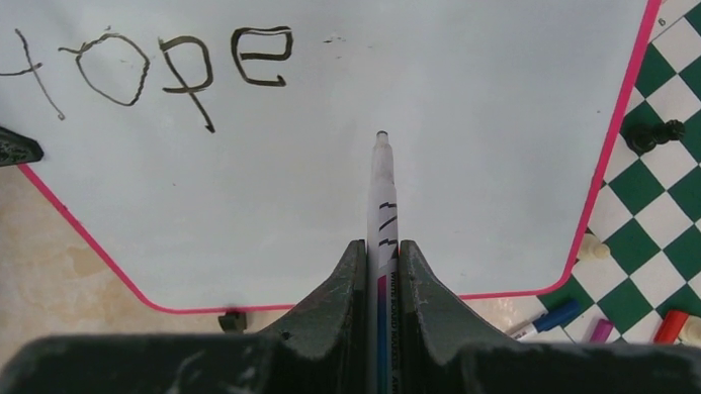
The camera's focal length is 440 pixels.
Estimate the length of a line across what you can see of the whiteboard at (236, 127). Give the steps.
Actual span ≈ 33.6 cm
Endpoints: (12, 129), (617, 125)
Span in pixels = √((617 − 12)² + (129 − 125)²) = 605 px
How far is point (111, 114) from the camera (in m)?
0.23
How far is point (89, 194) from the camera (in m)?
0.27
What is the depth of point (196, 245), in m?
0.31
